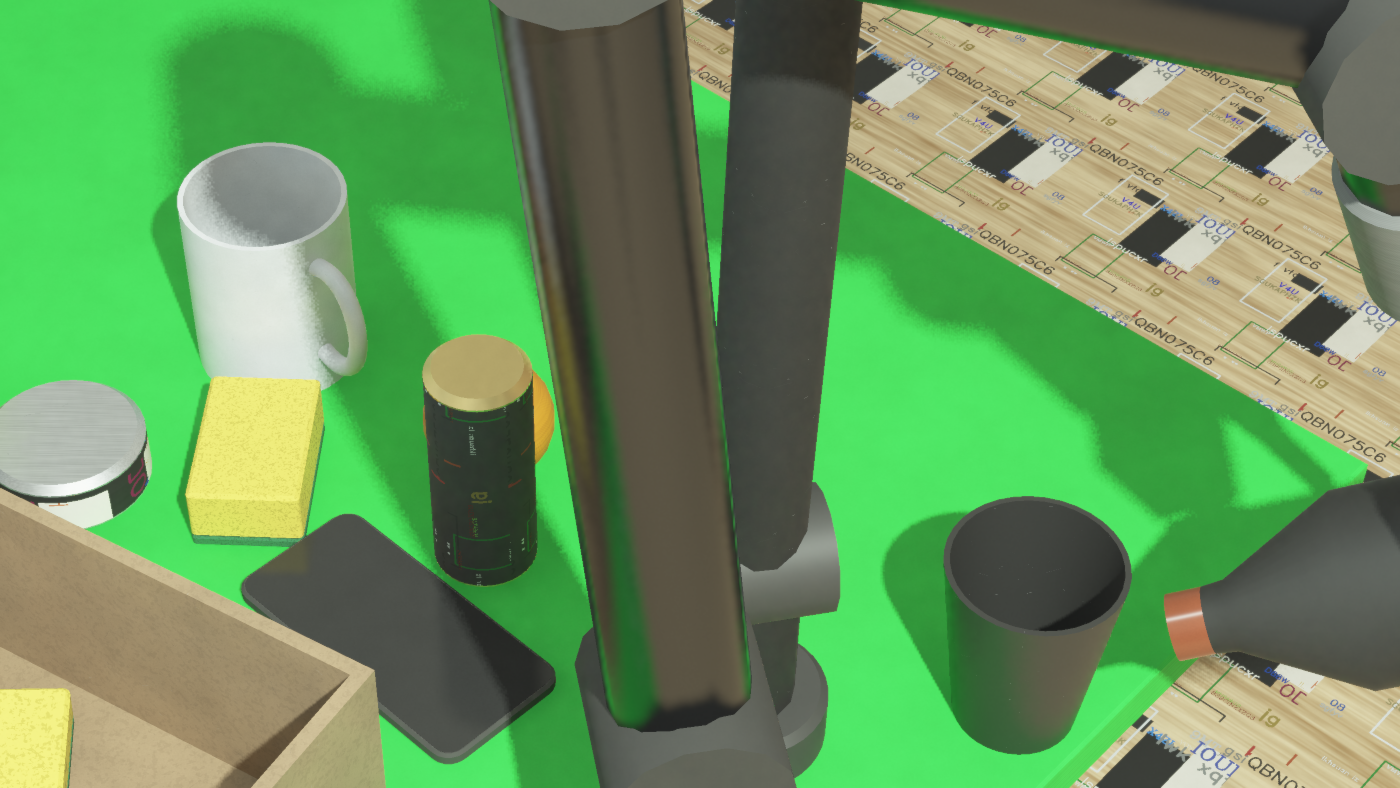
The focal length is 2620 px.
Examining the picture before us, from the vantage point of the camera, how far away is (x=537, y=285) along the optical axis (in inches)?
34.83

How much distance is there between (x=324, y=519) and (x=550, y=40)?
626 mm

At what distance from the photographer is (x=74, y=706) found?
1271 millimetres

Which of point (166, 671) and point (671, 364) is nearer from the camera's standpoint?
point (671, 364)

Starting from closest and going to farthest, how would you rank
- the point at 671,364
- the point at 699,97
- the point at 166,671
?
1. the point at 671,364
2. the point at 166,671
3. the point at 699,97

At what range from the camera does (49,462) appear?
1344 mm

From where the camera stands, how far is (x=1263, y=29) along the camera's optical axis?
2.693 feet

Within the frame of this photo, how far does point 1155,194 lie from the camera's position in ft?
9.07

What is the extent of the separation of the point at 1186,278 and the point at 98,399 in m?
1.53

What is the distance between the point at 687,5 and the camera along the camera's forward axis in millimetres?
2986

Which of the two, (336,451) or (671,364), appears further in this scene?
(336,451)

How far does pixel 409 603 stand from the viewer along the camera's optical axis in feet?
4.32

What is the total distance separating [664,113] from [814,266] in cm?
22.0

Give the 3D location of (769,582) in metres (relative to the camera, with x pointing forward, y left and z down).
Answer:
(1.159, -0.031, 0.083)

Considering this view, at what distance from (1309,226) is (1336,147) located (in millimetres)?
1943

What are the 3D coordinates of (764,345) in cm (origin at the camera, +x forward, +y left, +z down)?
(105.2, -2.6, -1.9)

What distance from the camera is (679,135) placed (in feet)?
2.72

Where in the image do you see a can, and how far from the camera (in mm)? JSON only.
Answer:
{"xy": [481, 459], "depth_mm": 1266}
